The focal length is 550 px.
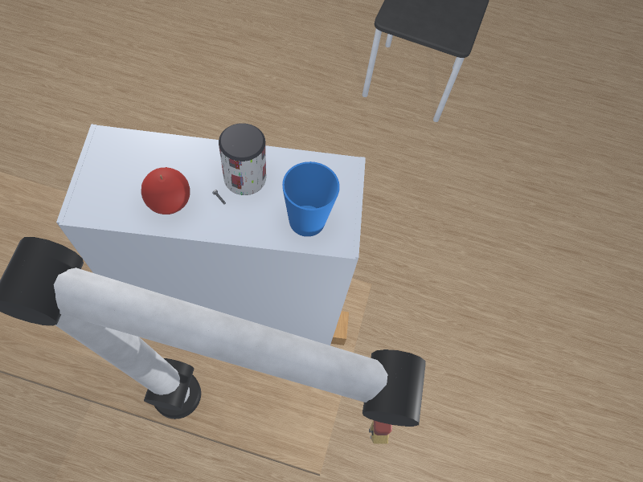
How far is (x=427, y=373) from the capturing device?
86.52 inches

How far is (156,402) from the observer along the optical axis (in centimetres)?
123.7

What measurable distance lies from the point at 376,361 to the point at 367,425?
4.402ft

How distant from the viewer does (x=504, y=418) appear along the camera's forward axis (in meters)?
2.143

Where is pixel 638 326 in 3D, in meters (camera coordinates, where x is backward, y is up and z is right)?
(-2.361, -0.365, 1.350)

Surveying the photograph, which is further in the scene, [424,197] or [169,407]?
[424,197]

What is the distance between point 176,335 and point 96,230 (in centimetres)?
26.2

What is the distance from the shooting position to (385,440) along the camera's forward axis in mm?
1025

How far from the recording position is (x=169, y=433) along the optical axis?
2.024 m

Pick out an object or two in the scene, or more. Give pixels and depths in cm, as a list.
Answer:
- block (341, 329): 143.2 cm
- can (243, 158): 86.2 cm
- cup (309, 194): 92.8 cm

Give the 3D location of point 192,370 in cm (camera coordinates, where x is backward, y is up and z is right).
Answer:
(-128.2, -30.0, -29.8)

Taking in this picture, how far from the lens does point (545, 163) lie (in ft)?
8.906

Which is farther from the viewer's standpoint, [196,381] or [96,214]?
[196,381]

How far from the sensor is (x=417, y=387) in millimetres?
838

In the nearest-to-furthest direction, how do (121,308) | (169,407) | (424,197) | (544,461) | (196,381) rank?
(121,308), (169,407), (196,381), (544,461), (424,197)

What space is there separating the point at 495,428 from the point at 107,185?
1.763 meters

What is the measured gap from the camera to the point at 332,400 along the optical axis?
1407 millimetres

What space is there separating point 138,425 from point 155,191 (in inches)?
56.64
